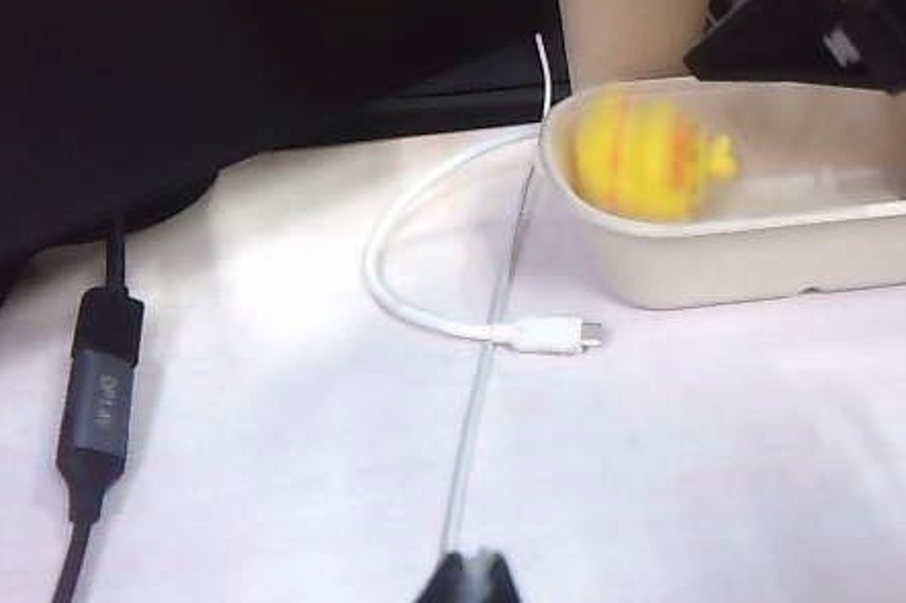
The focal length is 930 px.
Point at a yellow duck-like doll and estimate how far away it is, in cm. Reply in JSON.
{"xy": [649, 154], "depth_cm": 36.4}
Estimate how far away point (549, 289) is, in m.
0.35
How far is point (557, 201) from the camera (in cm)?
40.2
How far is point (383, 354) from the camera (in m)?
0.32
